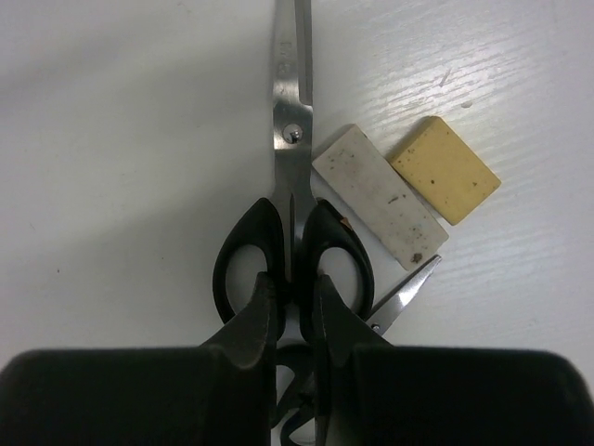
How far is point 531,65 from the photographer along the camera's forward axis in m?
0.122

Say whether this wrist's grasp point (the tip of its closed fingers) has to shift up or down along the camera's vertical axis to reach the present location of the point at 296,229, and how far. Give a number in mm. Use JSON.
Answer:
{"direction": "up", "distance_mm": 22}

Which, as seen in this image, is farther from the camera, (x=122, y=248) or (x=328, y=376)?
(x=122, y=248)

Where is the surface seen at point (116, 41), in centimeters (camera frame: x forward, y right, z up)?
(12.7, -6.5, 6.5)

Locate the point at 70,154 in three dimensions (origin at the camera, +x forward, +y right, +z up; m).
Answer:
(0.141, -0.090, 0.028)

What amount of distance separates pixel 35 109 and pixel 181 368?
14.6 centimetres

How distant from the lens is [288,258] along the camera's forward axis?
0.476ft

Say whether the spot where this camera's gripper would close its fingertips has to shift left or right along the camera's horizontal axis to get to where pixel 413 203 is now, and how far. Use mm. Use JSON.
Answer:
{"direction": "right", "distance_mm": 42}

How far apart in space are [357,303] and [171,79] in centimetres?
11.2

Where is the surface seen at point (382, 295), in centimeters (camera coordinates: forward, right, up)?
(15.1, 3.4, -2.9)

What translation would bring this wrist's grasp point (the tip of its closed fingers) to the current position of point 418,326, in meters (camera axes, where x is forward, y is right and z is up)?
(0.005, 0.051, -0.019)

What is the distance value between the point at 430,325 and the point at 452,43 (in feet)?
0.355

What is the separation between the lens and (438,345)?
0.160 metres

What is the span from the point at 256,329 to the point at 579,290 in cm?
13.5

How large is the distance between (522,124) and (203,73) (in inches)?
4.48

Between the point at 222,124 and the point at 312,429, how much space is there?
0.145m

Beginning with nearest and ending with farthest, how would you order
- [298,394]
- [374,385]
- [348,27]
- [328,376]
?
1. [374,385]
2. [328,376]
3. [348,27]
4. [298,394]

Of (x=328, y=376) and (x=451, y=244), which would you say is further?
(x=451, y=244)

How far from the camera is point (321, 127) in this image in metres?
0.132

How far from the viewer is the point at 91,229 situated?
15.0cm

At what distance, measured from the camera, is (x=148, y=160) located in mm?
139

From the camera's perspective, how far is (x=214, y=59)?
12.7 cm

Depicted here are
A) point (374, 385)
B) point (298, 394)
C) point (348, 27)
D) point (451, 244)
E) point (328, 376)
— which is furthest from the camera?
point (298, 394)

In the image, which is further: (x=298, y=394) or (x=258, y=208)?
(x=298, y=394)

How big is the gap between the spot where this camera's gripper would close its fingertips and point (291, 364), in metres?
0.039

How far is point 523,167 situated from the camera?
0.132m

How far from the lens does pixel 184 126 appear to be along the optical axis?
135mm
